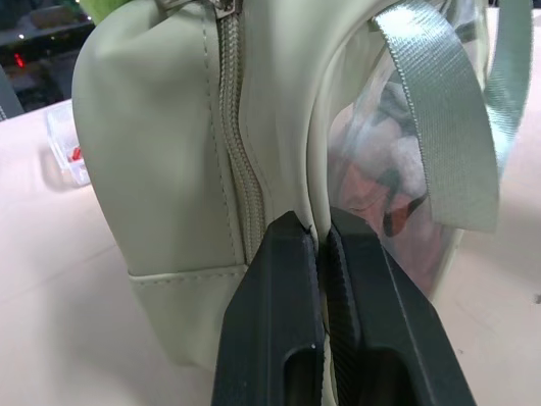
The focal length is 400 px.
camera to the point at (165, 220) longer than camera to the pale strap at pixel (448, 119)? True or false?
true
